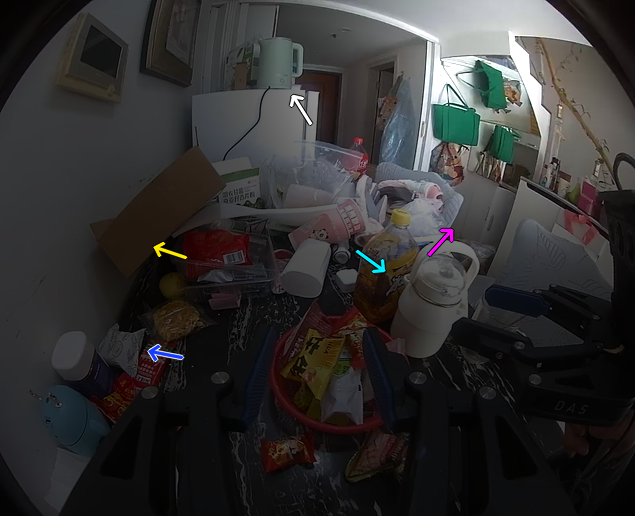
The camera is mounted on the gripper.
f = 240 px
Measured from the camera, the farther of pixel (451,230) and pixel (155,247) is pixel (451,230).
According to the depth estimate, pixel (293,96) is 0.777 m from the camera.
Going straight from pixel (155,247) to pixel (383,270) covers 0.358 m.
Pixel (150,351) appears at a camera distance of 0.313 m.
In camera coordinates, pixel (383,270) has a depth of 0.355 m.
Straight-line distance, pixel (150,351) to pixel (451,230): 2.488 m.
